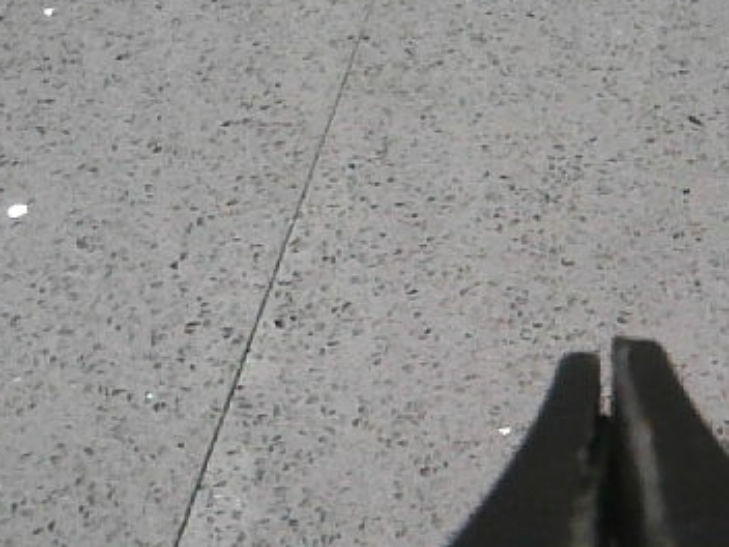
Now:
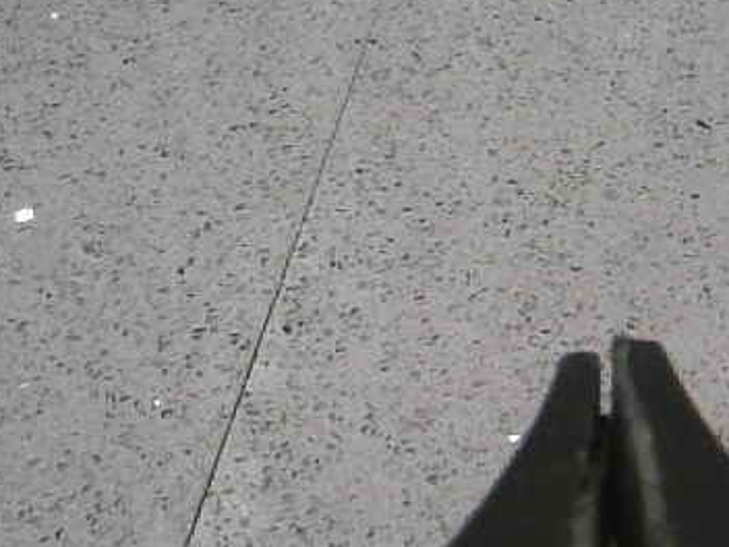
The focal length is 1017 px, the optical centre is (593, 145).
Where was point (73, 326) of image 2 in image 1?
[66, 320]
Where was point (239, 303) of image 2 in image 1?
[231, 297]
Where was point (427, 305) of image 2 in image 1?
[419, 299]
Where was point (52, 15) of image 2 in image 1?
[46, 12]
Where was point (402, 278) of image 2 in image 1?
[394, 273]
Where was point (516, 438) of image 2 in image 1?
[508, 431]
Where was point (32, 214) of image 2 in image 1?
[25, 209]
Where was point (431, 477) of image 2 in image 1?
[423, 469]
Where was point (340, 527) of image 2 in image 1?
[332, 519]
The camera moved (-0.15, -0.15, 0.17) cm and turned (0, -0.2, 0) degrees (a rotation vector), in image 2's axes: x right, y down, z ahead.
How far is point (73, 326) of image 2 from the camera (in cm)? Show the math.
Match in image 1: (66, 320)
Lens distortion: small
Without the rotation = (66, 320) rotated by (0, 0.2, 0) degrees = (70, 320)
Parallax in y = 320 - 326 = -6 px, too small to triangulate
Depth: about 28.0 cm
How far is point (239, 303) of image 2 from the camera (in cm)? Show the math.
Match in image 1: (231, 297)
Lens distortion: small
Without the rotation = (231, 297) rotated by (0, 0.2, 0) degrees = (235, 297)
Parallax in y = 297 - 303 = -6 px, too small to triangulate
Depth: about 29.0 cm
